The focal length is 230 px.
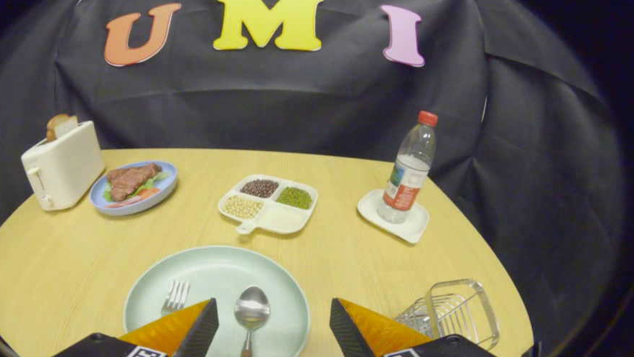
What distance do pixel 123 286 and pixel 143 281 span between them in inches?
2.24

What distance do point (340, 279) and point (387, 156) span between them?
68.3cm

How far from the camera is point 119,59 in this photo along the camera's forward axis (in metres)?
0.50

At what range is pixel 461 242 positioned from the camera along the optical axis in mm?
393

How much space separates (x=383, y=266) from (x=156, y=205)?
0.42 meters

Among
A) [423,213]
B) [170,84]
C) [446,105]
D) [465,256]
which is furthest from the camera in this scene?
[446,105]

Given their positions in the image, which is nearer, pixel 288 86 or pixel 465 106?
pixel 288 86

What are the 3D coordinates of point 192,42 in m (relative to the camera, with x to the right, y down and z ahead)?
(-0.391, -0.554, 0.567)

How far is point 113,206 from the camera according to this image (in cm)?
29.5

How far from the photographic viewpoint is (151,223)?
31.7cm

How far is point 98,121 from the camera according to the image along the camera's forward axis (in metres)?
0.59

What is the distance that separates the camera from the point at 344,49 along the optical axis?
67.0cm

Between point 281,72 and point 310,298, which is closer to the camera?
point 310,298

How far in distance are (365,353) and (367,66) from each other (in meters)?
0.85

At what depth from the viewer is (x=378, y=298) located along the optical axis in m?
0.25

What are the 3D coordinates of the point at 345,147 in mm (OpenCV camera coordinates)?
(103, -129, 831)

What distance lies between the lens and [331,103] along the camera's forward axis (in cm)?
75.3
